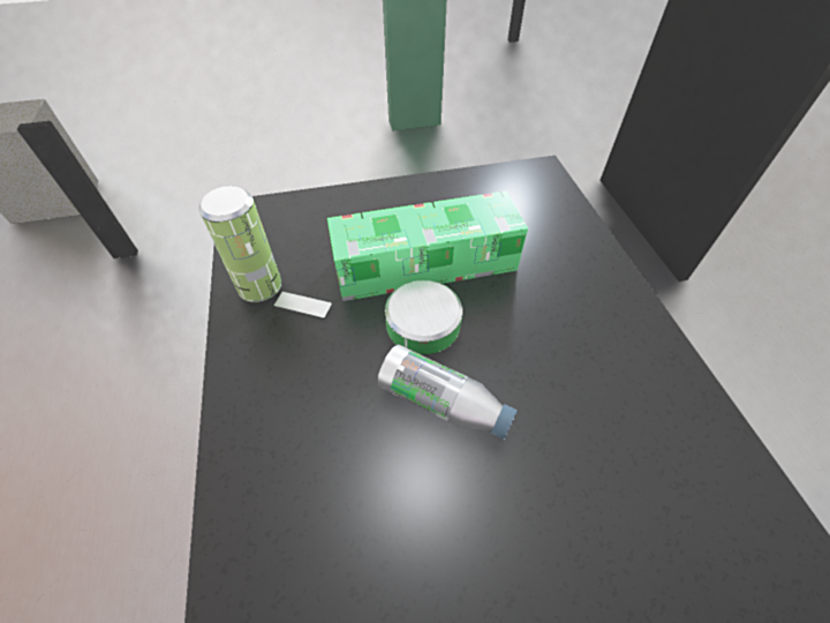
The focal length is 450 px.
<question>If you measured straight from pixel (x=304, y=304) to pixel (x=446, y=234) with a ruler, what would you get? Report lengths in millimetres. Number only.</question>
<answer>187</answer>
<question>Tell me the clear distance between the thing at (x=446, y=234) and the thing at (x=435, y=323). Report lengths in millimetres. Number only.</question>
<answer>15</answer>
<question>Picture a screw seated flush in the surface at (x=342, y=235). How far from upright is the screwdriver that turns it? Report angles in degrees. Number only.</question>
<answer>0</answer>
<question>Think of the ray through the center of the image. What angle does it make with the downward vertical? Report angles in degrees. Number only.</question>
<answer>38</answer>
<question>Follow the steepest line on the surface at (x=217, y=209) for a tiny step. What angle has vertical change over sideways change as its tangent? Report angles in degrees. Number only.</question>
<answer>2</answer>
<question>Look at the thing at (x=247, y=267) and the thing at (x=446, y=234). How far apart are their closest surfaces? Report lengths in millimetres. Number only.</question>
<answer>70</answer>
